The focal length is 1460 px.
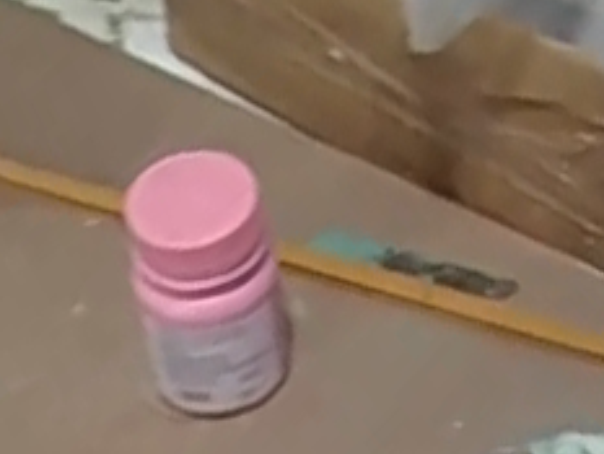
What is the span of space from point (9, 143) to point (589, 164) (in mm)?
332

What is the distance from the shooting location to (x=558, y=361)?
0.608m

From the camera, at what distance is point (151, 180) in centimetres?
56.9

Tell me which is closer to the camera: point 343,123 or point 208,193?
point 208,193

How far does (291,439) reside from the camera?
1.978 ft

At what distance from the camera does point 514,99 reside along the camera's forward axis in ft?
2.098

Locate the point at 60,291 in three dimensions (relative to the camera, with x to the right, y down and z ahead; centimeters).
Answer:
(-10.8, 2.9, 67.4)

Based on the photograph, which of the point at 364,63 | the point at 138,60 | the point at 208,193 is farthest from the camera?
the point at 138,60

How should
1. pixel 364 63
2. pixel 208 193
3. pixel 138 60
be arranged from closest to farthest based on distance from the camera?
pixel 208 193 → pixel 364 63 → pixel 138 60

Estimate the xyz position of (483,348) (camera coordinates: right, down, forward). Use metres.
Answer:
(0.077, 0.052, 0.619)

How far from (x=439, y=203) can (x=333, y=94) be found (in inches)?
3.35

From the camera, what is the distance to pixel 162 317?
580 millimetres

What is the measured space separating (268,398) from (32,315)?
4.86 inches

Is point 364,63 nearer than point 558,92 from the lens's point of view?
No

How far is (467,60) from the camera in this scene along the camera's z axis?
0.647m

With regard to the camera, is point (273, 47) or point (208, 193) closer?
point (208, 193)

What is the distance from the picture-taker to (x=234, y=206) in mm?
563

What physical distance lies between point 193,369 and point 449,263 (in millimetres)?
141

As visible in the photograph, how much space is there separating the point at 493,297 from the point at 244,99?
21.5 centimetres

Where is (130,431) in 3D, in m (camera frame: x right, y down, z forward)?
(-0.071, 0.085, 0.619)

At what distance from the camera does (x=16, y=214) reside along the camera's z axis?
2.346ft

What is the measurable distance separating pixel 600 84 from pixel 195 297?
0.612ft

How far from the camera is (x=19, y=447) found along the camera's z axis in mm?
620
